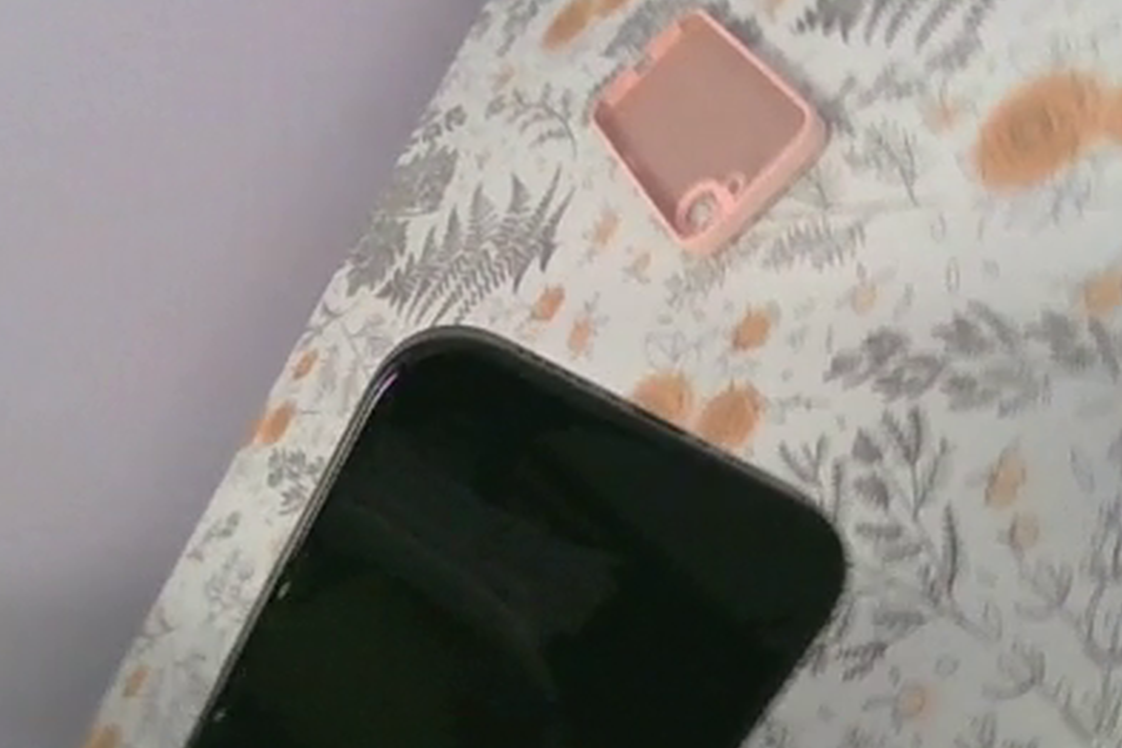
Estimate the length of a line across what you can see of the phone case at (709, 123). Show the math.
Physical size ≈ 7.6 cm
Edges: (641, 192), (766, 67)
Apparent size = √((766 − 641)² + (192 − 67)²) = 177 px
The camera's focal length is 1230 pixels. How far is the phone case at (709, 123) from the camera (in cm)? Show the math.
Distance from the camera = focal length × physical size / apparent size = 1230 × 7.6 / 177 = 52.8 cm
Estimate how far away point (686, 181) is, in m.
0.528
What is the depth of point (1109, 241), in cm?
36.1
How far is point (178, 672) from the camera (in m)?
0.652
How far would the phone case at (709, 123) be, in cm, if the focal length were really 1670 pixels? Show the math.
Distance from the camera = focal length × physical size / apparent size = 1670 × 7.6 / 177 = 71.7 cm
